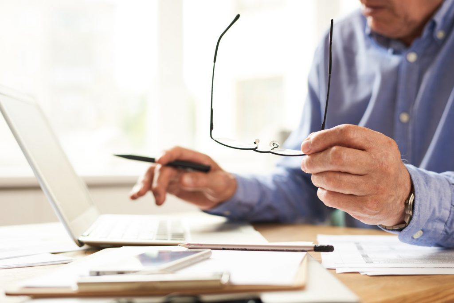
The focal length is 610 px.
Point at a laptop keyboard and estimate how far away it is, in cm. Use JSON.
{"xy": [138, 229], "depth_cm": 76.1}
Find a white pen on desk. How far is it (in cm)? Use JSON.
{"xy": [258, 247], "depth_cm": 60.5}
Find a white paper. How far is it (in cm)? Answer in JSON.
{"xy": [218, 262], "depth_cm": 55.6}
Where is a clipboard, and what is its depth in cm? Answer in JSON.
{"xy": [152, 291], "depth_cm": 48.0}
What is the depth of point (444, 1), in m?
0.92
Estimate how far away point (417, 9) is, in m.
0.91
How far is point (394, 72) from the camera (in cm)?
95.5
